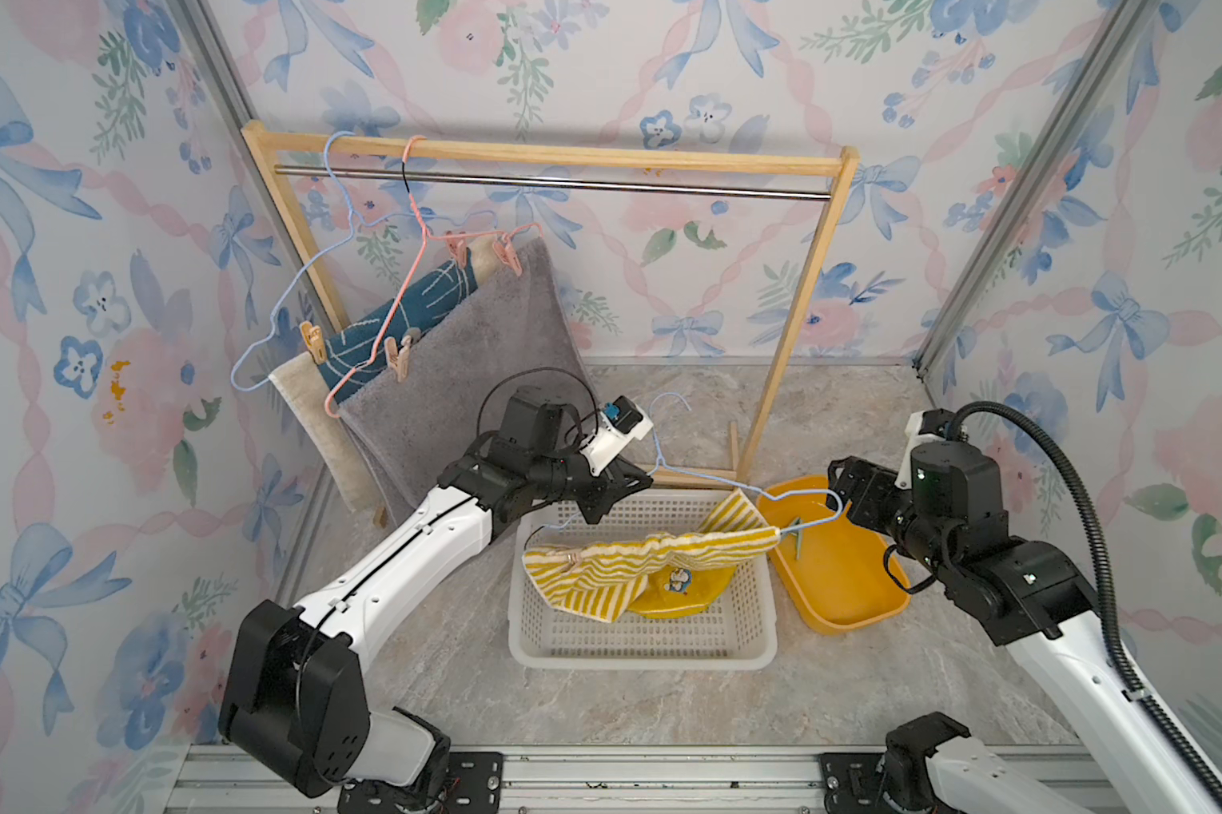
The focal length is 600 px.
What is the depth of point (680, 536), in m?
0.715
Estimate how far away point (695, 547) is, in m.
0.708
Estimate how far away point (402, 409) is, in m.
0.715
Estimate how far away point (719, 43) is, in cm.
82.4
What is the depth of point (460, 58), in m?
0.835
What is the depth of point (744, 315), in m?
1.178
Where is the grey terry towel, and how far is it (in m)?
(512, 335), 0.850 m
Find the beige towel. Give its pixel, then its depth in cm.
(304, 386), 71.3 cm
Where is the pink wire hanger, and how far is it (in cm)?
(375, 359), 65.5 cm
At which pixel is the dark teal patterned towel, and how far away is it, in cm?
(353, 351), 73.1 cm
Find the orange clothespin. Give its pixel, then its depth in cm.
(312, 335), 66.6 cm
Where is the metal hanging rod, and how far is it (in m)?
(302, 170), 0.632 m
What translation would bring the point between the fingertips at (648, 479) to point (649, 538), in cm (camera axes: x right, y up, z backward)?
-0.3, -6.7, 4.9
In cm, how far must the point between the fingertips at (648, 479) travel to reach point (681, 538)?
9.6
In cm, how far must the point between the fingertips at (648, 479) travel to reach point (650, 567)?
11.1
